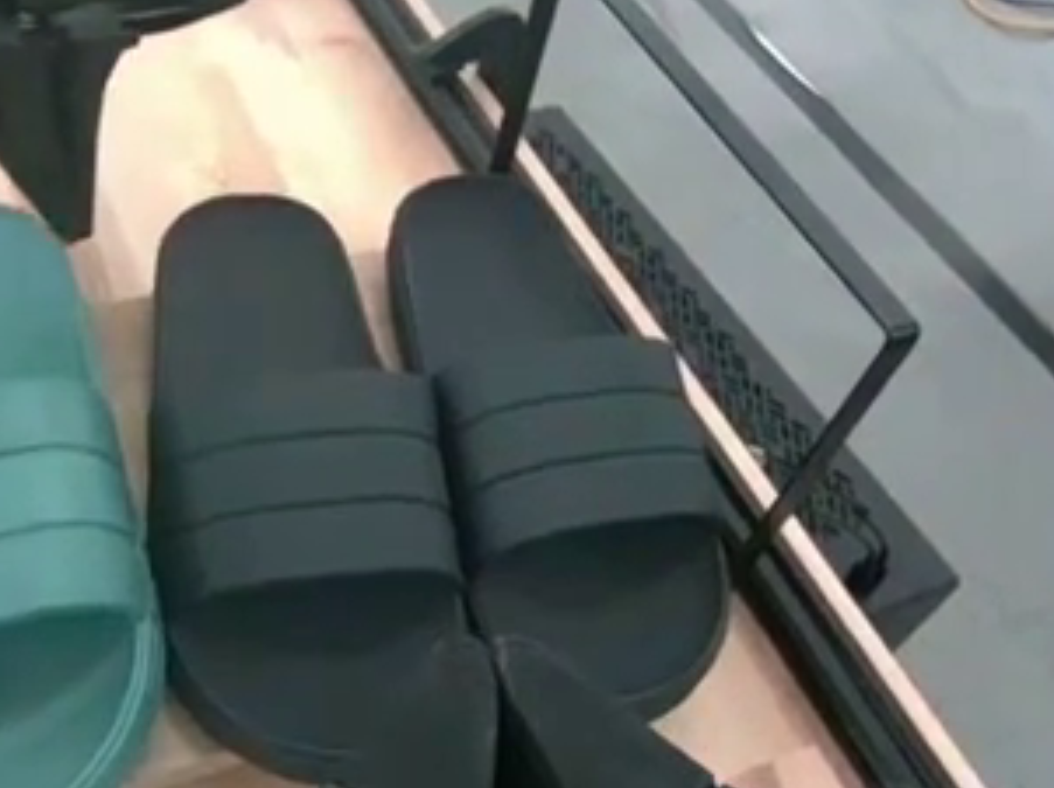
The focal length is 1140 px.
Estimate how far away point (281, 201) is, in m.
0.451
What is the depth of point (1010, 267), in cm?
200.8
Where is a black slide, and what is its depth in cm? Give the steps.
Location: (590, 495)
Opposite edges: (454, 473), (691, 410)
Span in the image = √((691 − 454)² + (473 − 410)²) = 245 px
Real span ≈ 8.4 cm
Distance from the camera = focal length × real span / span in the image = 1140 × 8.4 / 245 = 39.1 cm
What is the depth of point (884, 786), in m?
0.406
